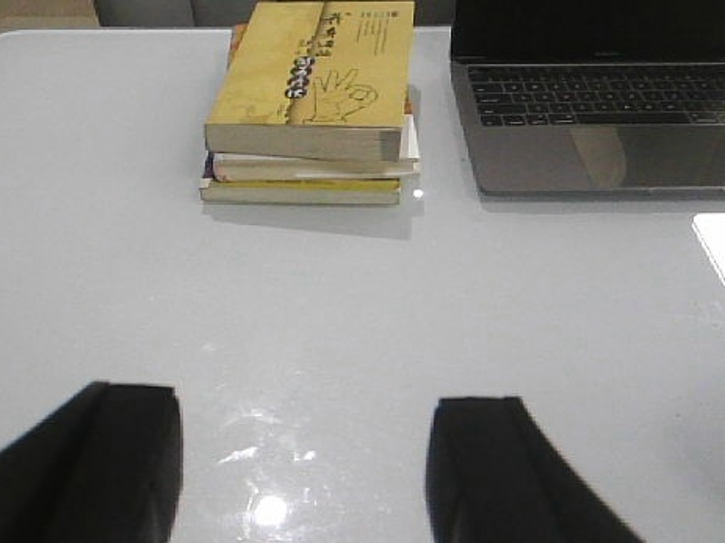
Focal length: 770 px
Between the surface at <667, 204> and the surface at <298, 499>, the one that comes first in depth is the surface at <298, 499>.
The estimated distance from the surface at <658, 507> to the surface at <537, 381> is 3.7 inches.
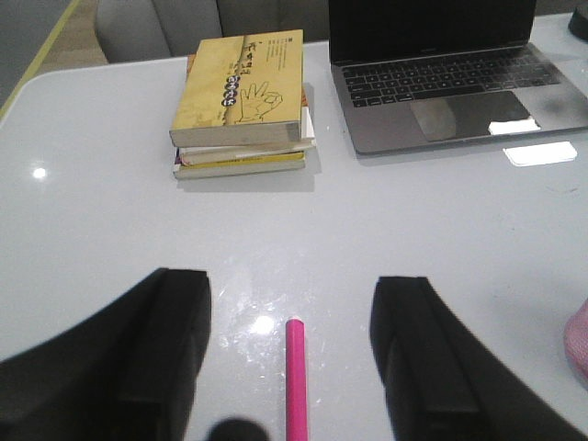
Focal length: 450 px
Between the surface at <218, 34> and the surface at <253, 350>, the one that comes first in depth is the surface at <253, 350>.
The estimated distance from the surface at <560, 288> to the surface at <218, 34> is 33.0 inches.
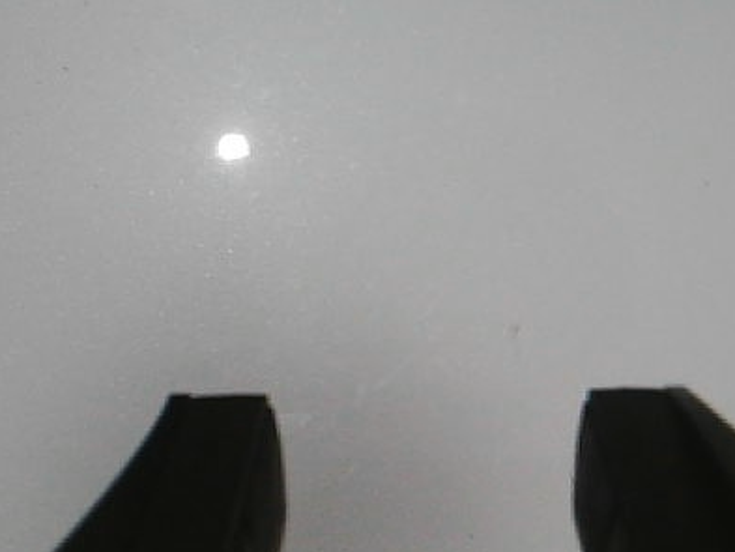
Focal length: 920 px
Between the surface at <569, 444> and the surface at <365, 32>, the one that comes first in depth is the surface at <569, 444>.
The estimated distance from the surface at <158, 335> to the surface at <447, 184> is 4.9 inches.
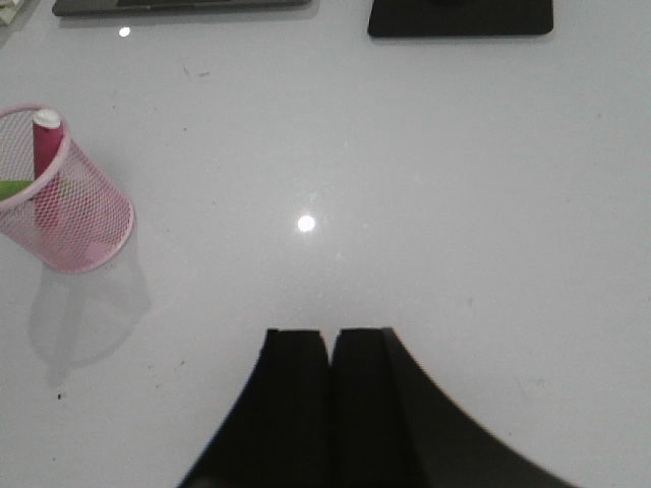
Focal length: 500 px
Between the surface at <210, 360> and the surface at <565, 80>, the one that comes first in depth is the surface at <210, 360>.
The estimated distance from the surface at <554, 271> to the surface at <247, 258> is 8.5 inches.
